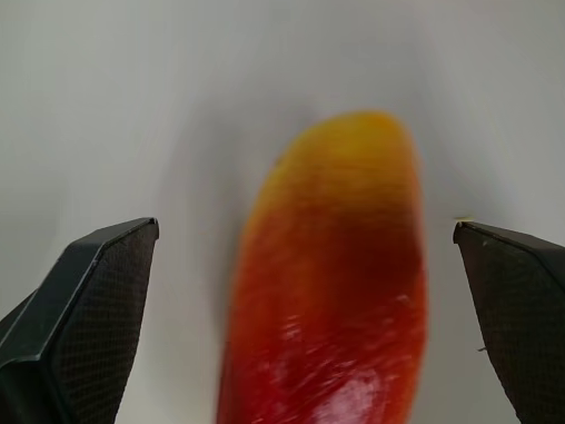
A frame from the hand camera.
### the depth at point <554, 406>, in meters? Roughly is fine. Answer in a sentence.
Seen from the camera, point <554, 406> lies at a depth of 0.07 m.

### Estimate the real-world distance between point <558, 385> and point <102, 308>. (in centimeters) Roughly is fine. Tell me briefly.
Straight-line distance, point <558, 385> to point <102, 308>: 7 cm.

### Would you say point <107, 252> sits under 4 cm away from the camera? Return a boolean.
false

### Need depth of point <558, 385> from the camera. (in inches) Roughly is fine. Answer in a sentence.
Along the camera's viewing axis, point <558, 385> is 3 in out.

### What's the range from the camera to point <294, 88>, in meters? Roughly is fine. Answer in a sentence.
The distance between the lens and point <294, 88> is 0.18 m.

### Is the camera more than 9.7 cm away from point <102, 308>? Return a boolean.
false

